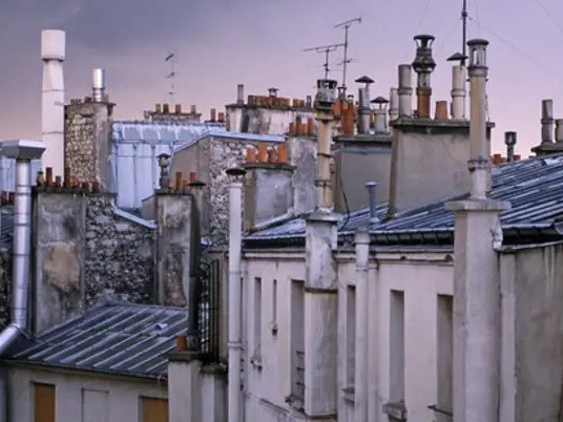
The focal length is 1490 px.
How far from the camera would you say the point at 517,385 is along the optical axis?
13.5 meters

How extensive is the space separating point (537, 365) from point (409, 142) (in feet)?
25.3

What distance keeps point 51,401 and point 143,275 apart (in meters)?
4.75

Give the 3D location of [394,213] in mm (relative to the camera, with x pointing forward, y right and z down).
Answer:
(20770, 1579, 37)

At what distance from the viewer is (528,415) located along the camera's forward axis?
13519 mm

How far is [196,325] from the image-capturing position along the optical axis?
90.5ft

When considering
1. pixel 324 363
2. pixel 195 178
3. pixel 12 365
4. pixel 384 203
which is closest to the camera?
pixel 324 363

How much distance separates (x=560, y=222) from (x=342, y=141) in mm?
11695

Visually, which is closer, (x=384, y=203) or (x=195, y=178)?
(x=384, y=203)

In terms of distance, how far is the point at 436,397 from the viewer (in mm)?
15960

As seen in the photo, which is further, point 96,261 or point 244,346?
point 96,261

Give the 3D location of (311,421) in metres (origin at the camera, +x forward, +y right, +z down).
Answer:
(19.98, 0.40, 2.83)

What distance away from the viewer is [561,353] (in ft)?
44.7

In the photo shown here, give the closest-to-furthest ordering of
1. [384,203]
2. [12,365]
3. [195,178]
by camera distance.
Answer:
1. [384,203]
2. [12,365]
3. [195,178]

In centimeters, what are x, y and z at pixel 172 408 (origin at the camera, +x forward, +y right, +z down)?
(2731, -199, 363)

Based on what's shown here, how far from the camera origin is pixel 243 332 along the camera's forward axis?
2545cm

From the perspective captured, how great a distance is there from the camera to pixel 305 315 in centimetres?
2064

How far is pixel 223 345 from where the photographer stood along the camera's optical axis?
26.8 metres

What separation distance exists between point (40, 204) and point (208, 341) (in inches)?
316

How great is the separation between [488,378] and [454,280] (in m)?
1.06

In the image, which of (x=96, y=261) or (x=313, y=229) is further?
(x=96, y=261)

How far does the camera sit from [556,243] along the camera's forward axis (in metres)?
13.6

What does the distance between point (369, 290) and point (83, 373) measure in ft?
46.2
